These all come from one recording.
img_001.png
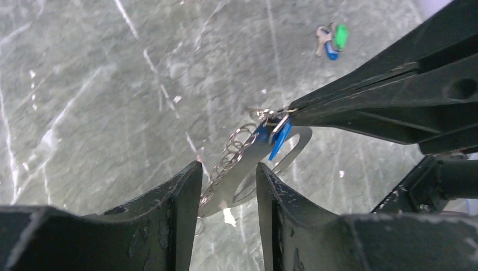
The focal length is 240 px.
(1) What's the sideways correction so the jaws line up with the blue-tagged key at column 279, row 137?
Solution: right: 3.4 cm
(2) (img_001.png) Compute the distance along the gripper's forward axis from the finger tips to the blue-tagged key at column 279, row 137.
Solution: 2.4 cm
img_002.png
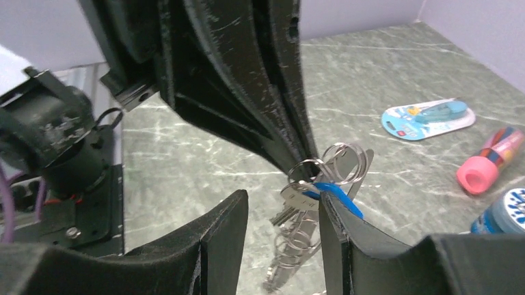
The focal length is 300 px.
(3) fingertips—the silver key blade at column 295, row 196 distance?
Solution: 1.4 cm
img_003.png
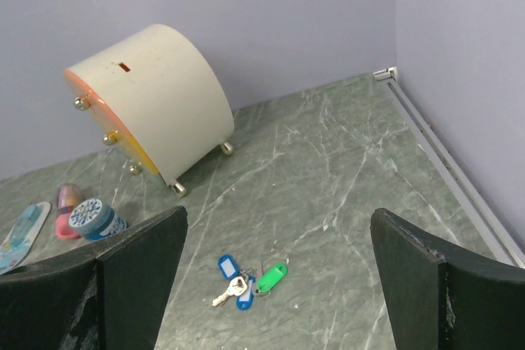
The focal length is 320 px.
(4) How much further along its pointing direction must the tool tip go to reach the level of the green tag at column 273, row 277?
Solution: 9.0 cm
